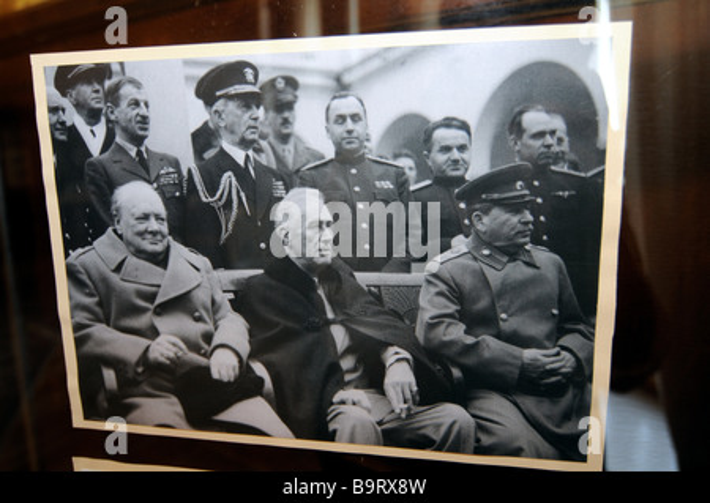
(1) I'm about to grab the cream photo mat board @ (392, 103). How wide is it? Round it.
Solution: Maybe 24 cm.
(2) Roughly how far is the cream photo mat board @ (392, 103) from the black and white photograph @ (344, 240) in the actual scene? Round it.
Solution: Approximately 6 cm.
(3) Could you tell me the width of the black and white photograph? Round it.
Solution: I'd estimate 25 cm.
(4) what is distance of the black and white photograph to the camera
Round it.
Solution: Maybe 26 cm.
